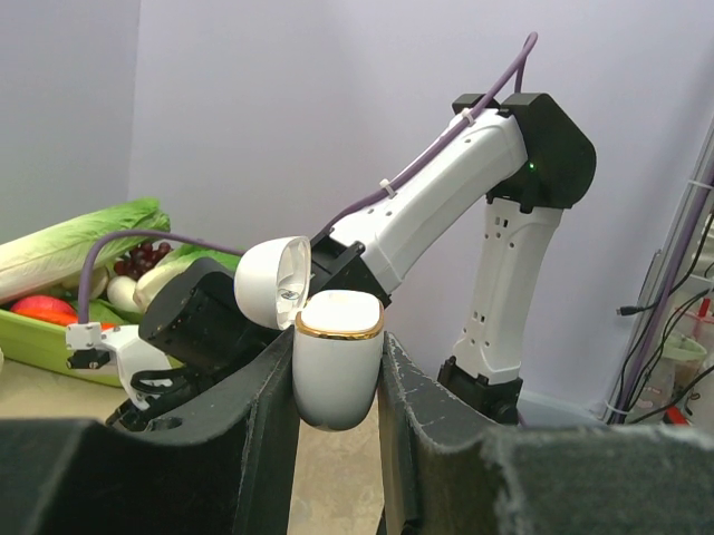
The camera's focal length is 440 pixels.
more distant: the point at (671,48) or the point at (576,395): point at (576,395)
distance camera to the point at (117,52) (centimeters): 82.4
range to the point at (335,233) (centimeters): 35.5
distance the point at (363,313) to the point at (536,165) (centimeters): 32.1
